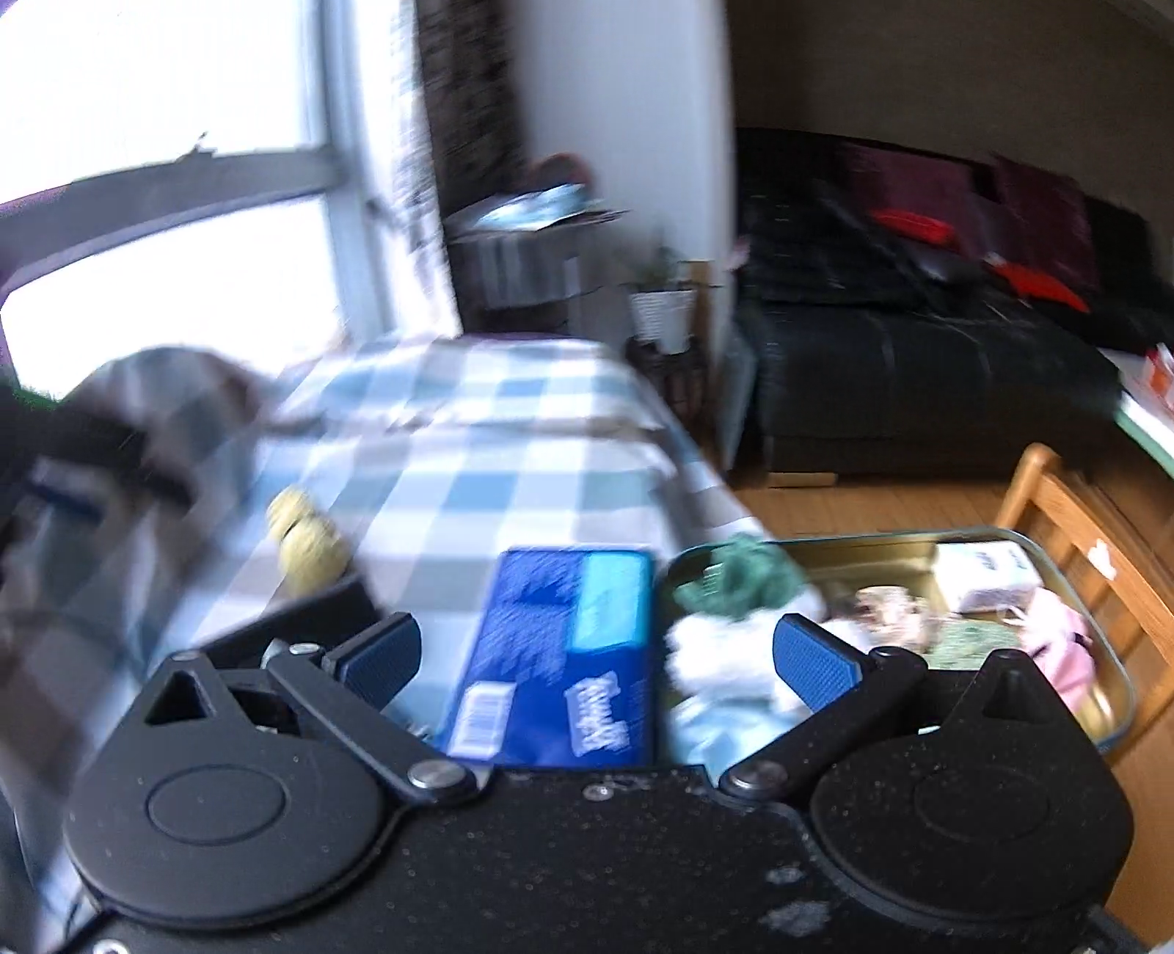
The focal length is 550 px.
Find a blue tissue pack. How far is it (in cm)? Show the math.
Position in the image: (564, 654)
Endpoints: (471, 655), (656, 660)
Size in the image = sqrt((656 - 471)^2 + (660 - 655)^2) = 185 px
True size: about 9.0 cm
Distance = focal length * true size / size in the image = 550 * 9.0 / 185 = 26.8 cm
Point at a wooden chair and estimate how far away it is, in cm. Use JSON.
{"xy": [1056, 507], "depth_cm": 30.4}
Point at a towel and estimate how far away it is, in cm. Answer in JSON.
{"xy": [305, 542], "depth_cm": 37.0}
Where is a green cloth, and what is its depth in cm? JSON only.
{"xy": [740, 571], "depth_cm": 28.7}
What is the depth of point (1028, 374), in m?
0.880
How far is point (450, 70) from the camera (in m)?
0.796
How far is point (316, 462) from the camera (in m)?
0.535
